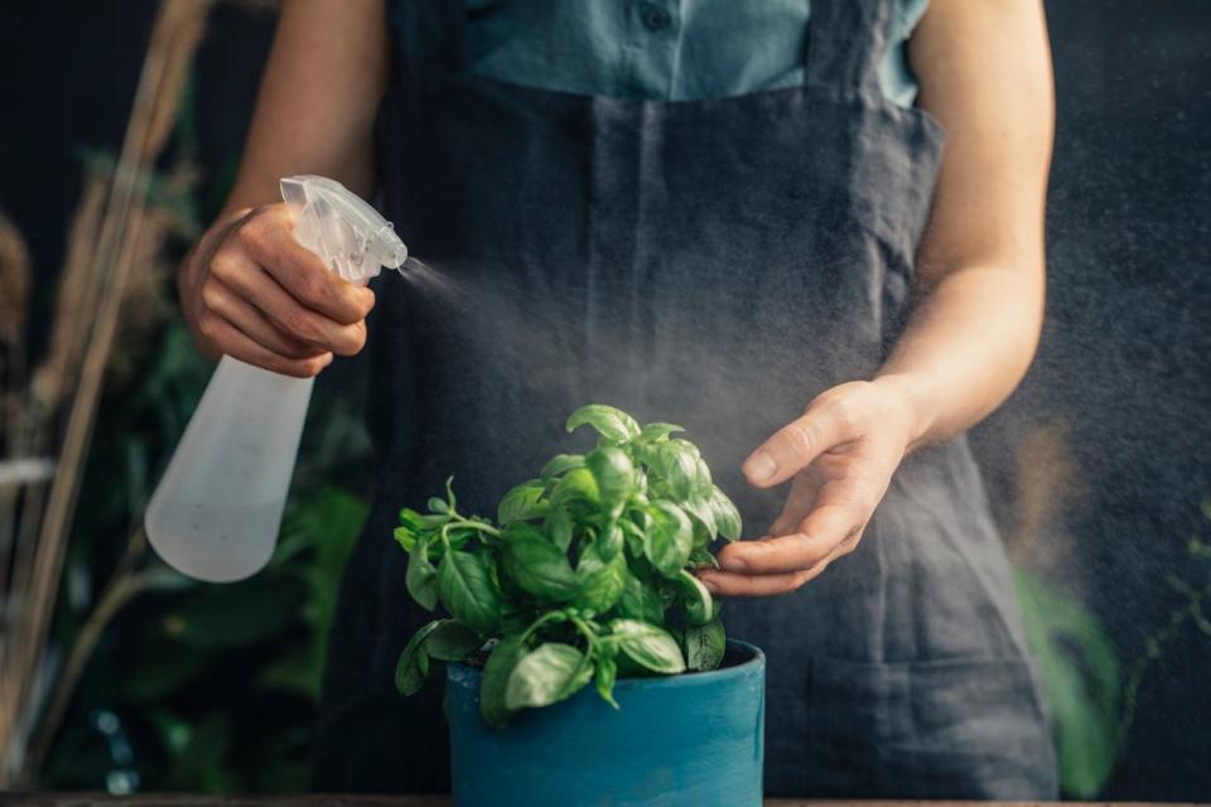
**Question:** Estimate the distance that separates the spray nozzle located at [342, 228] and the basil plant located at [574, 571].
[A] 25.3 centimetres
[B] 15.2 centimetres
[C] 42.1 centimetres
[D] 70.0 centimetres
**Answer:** [A]

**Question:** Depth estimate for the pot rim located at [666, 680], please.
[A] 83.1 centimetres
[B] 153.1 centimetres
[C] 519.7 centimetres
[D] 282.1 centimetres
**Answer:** [A]

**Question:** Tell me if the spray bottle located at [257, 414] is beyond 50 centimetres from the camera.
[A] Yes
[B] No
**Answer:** [A]

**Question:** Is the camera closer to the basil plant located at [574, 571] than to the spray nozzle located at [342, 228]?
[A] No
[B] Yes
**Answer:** [B]

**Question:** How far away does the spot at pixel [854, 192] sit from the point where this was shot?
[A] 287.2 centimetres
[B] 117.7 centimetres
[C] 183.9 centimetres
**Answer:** [B]

